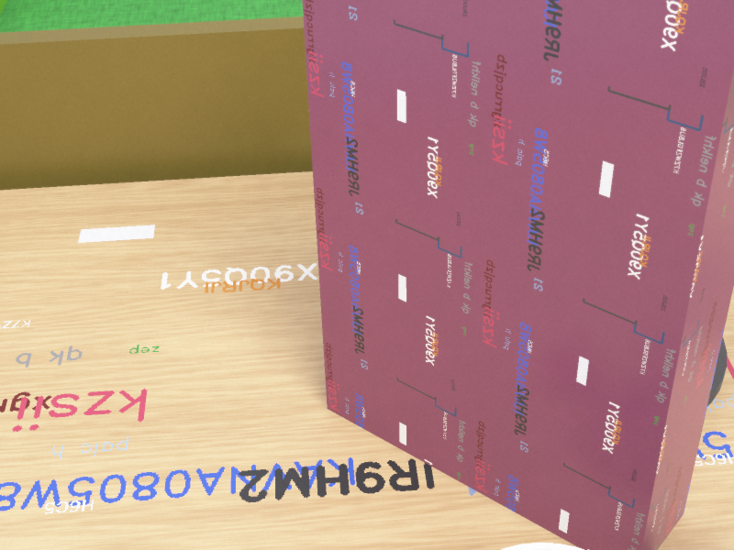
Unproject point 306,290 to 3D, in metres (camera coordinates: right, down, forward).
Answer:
(-0.040, 0.010, 0.747)

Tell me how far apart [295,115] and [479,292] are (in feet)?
1.220

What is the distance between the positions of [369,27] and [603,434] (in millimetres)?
213

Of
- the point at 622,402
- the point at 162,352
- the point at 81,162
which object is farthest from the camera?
the point at 81,162

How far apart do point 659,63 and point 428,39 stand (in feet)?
0.342

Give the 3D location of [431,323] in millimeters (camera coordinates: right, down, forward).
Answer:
(32, 24, 557)

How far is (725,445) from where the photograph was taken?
0.625 metres

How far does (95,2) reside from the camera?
2.866m

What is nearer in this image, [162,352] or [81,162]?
[162,352]

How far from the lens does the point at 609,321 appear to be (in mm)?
481

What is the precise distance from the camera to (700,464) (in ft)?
2.017

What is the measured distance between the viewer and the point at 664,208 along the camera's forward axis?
17.09 inches

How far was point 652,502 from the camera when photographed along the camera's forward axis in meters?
0.524

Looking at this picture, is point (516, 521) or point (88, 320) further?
point (88, 320)

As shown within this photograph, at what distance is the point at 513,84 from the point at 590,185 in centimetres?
5.1

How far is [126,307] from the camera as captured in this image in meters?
0.737

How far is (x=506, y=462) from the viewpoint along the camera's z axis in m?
0.574

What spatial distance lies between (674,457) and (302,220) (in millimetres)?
367

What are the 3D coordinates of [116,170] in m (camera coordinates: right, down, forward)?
(-0.194, -0.081, 0.873)

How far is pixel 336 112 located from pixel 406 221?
0.061 metres

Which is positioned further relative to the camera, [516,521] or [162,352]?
[162,352]

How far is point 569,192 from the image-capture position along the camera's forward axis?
460 mm

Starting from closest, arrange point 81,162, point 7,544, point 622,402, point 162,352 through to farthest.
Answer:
point 622,402, point 7,544, point 162,352, point 81,162
